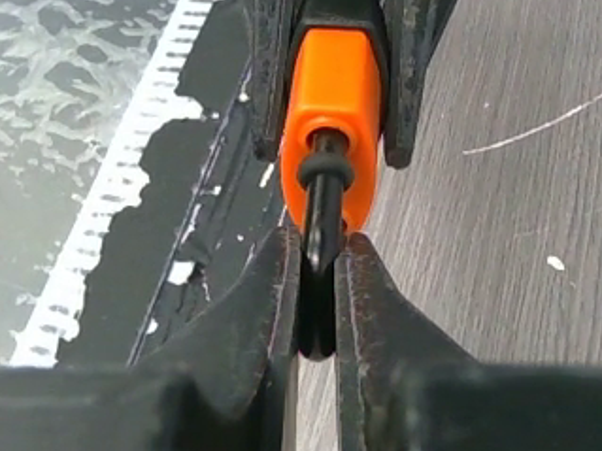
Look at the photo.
Question: please estimate depth for the spot at pixel <183, 289>
Answer: 15.0 in

Question: i need the depth for the spot at pixel <546, 63>
Answer: 15.0 in

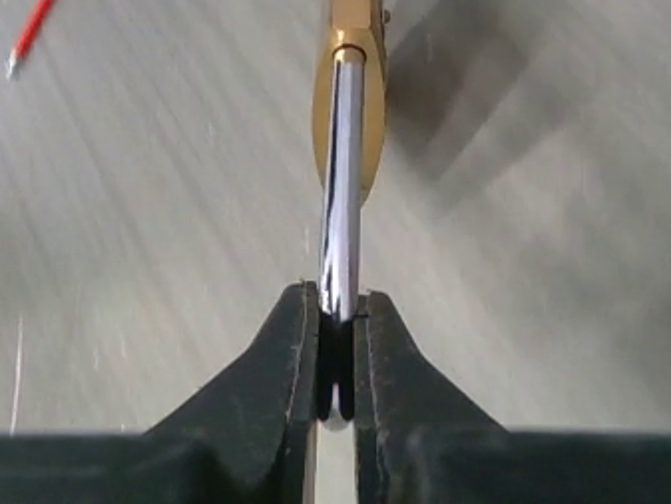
Question: please estimate depth for the spot at pixel <618, 415>
Answer: 6.8 in

Question: i need the depth for the spot at pixel <357, 30>
Answer: 6.1 in

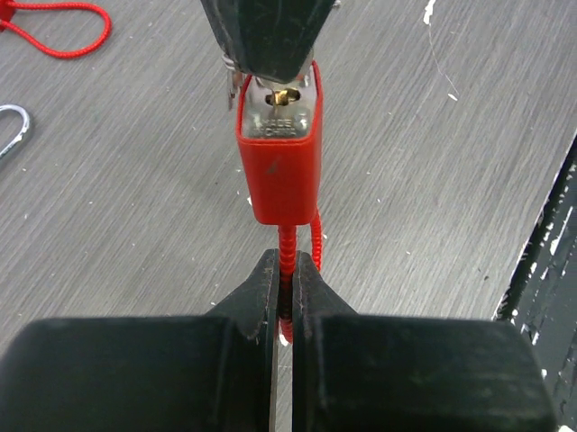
Question: please estimate depth for the spot at pixel <338, 98>
Answer: 11.6 in

Question: i need the depth for the spot at pixel <383, 326>
Answer: 1.3 in

